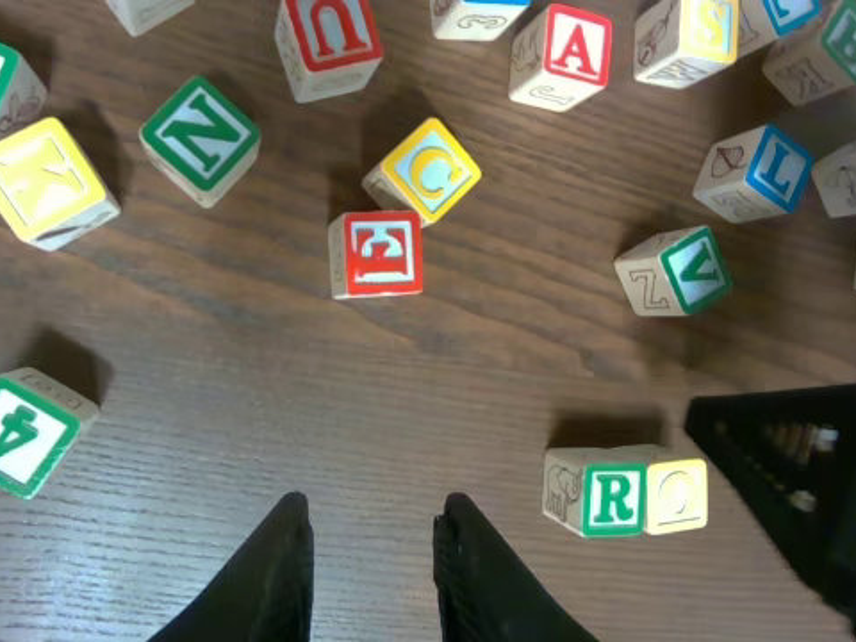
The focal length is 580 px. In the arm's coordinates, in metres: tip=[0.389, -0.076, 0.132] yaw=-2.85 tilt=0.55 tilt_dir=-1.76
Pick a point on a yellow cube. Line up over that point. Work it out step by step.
Yellow cube: pixel (34, 172)
Going straight down, the gripper lands at: (269, 414)
Error right in the picture ≈ -0.078 m
Error up in the picture ≈ 0.082 m
Picture right, in the arm's axes = (cos(yaw), sin(yaw)) = (cos(-2.85), sin(-2.85)) = (-0.958, -0.287)
Picture up, in the arm's axes = (-sin(yaw), cos(yaw)) = (0.287, -0.958)
Move = error right × picture right + error up × picture up = -0.078 × (-0.958, -0.287) + 0.082 × (0.287, -0.958) = (0.098, -0.056) m
Target = tip + move = (0.389, -0.076) + (0.098, -0.056) = (0.487, -0.132) m
Length of the move = √(0.098² + (-0.056)²) = 0.113 m
Lined up before moving (within 0.02 m)? 0.113 ≥ 0.02, so no
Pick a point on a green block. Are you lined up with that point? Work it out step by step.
Green block: pixel (696, 270)
Going straight down, the gripper lands at: (269, 414)
Error right in the picture ≈ 0.175 m
Error up in the picture ≈ 0.060 m
Picture right, in the arm's axes = (cos(yaw), sin(yaw)) = (cos(-2.85), sin(-2.85)) = (-0.958, -0.287)
Picture up, in the arm's axes = (-sin(yaw), cos(yaw)) = (0.287, -0.958)
Move = error right × picture right + error up × picture up = 0.175 × (-0.958, -0.287) + 0.060 × (0.287, -0.958) = (-0.150, -0.108) m
Target = tip + move = (0.389, -0.076) + (-0.150, -0.108) = (0.239, -0.184) m
Length of the move = √((-0.150)² + (-0.108)²) = 0.185 m
Lined up (within 0.02 m)? 0.185 ≥ 0.02, so no
